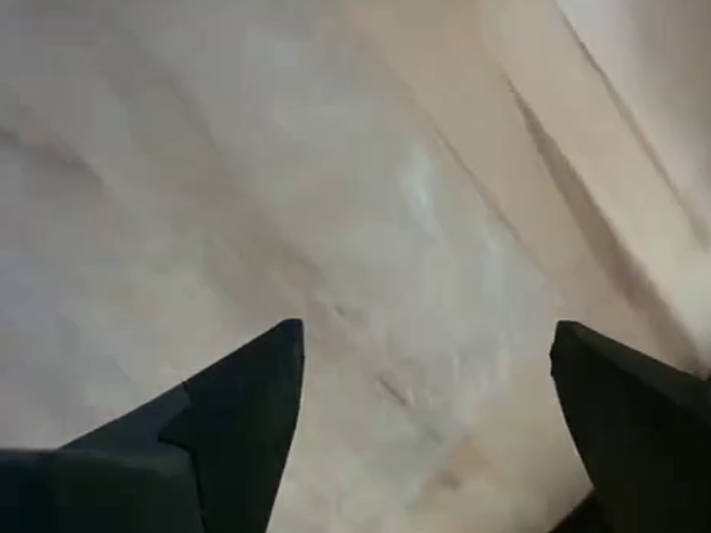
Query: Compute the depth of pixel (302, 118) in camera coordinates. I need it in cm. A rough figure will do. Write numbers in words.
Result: Twenty-three centimetres.
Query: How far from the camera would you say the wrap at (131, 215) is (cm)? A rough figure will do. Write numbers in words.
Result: Twenty-two centimetres.
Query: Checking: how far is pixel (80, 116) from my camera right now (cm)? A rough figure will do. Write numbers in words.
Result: Twenty-two centimetres.
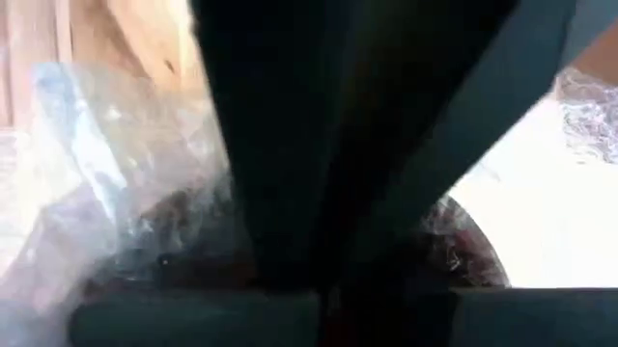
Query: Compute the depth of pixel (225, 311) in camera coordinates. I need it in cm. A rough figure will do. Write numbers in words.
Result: Four centimetres.
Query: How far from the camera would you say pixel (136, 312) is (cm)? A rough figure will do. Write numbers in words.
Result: Three centimetres.
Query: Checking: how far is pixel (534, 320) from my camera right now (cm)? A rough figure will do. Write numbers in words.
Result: Four centimetres.
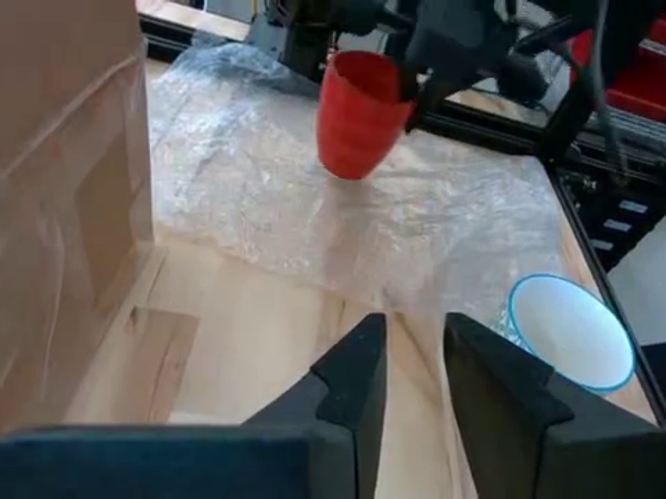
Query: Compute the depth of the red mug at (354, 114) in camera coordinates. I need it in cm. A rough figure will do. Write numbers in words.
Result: Thirty-eight centimetres.
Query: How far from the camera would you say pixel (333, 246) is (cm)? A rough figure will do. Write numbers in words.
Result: Forty-two centimetres.
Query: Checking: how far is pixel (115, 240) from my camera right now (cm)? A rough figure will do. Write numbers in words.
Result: Twenty-nine centimetres.
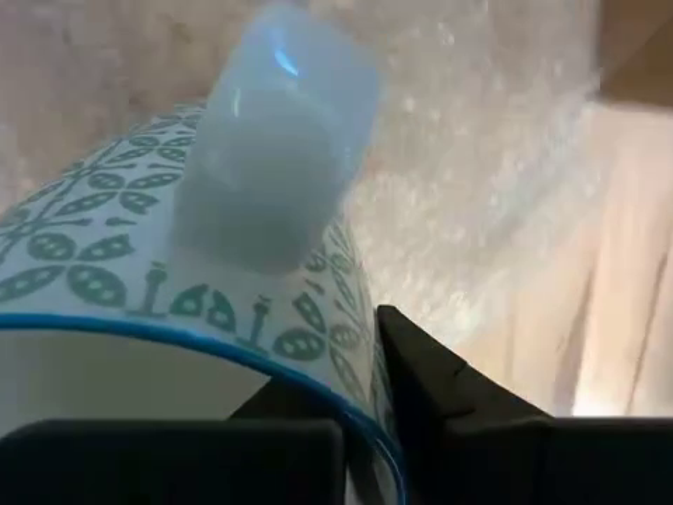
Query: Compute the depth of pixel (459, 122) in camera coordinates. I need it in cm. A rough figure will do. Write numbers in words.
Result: Seventeen centimetres.
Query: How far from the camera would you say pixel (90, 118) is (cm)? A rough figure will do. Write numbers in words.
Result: Thirteen centimetres.
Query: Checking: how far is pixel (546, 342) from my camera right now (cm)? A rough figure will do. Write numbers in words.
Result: Twenty-four centimetres.
